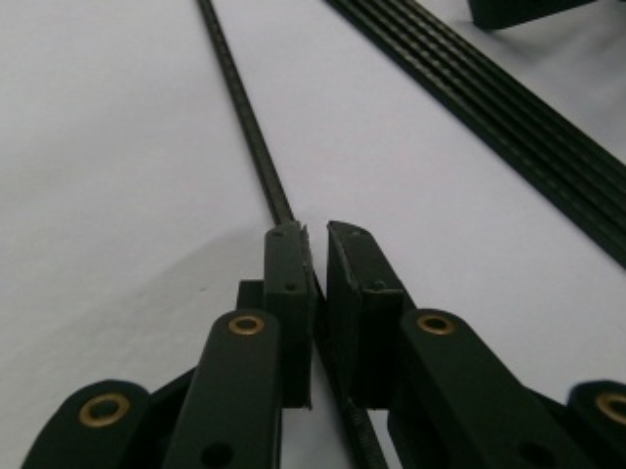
Does the spot at (167, 290) fall at a range of less than 20 cm from the camera? Answer yes or no. Yes
How far away does the rod seen at (247, 118) sit from the point where this was shot? 13.0 cm
Using depth, how far is the spot at (20, 22) from the rod seen at (247, 118)? 8.0 cm
Has the spot at (298, 34) got more than 30 cm of space between it and the camera? Answer yes or no. No
